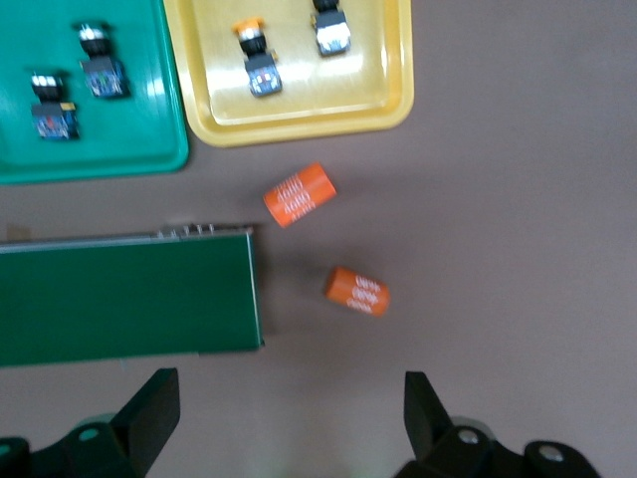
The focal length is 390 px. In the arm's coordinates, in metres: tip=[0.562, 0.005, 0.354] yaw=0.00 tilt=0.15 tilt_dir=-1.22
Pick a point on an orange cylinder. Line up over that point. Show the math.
Orange cylinder: pixel (306, 189)
Going straight down, the gripper lands at: (295, 221)
Gap right in the picture ≈ 0.013 m
Gap up in the picture ≈ 0.042 m
Picture right, in the arm's axes = (cos(yaw), sin(yaw)) = (cos(0.00), sin(0.00)) = (1.000, 0.000)
Picture up, in the arm's axes = (-sin(yaw), cos(yaw)) = (0.000, 1.000)
Move = gap right · picture right + gap up · picture up = 0.013 · (1.000, 0.000) + 0.042 · (0.000, 1.000) = (0.013, 0.042) m
Target = tip + move = (0.562, 0.005) + (0.013, 0.042) = (0.575, 0.047) m
Distance to move = √(0.013² + 0.042²) = 0.044 m
Lined up before moving (within 0.02 m)? 0.044 ≥ 0.02, so no
